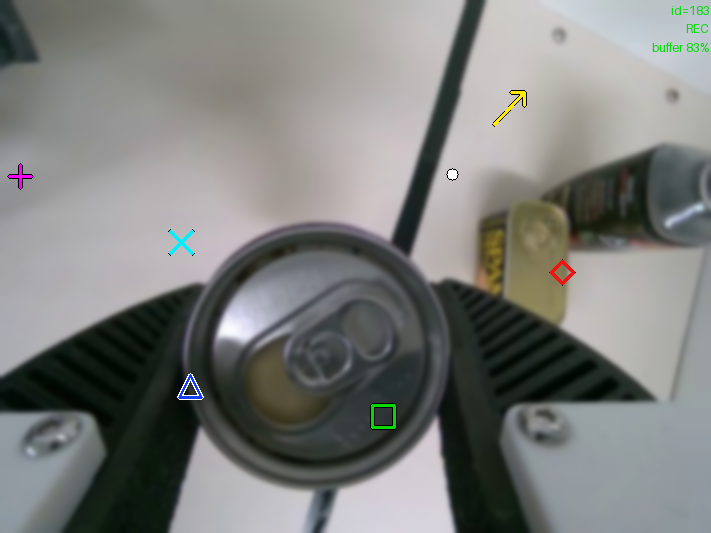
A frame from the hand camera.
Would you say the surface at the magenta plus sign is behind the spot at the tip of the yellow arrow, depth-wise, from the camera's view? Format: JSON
{"result": false}
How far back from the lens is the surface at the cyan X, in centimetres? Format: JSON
{"result_cm": 32}
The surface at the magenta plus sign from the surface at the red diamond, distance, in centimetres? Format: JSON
{"result_cm": 40}
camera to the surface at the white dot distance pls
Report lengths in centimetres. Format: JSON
{"result_cm": 38}
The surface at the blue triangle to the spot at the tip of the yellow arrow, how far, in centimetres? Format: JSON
{"result_cm": 41}
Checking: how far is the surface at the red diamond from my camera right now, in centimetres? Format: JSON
{"result_cm": 34}
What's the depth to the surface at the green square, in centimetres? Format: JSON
{"result_cm": 9}
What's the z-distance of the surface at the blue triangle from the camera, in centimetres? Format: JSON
{"result_cm": 9}
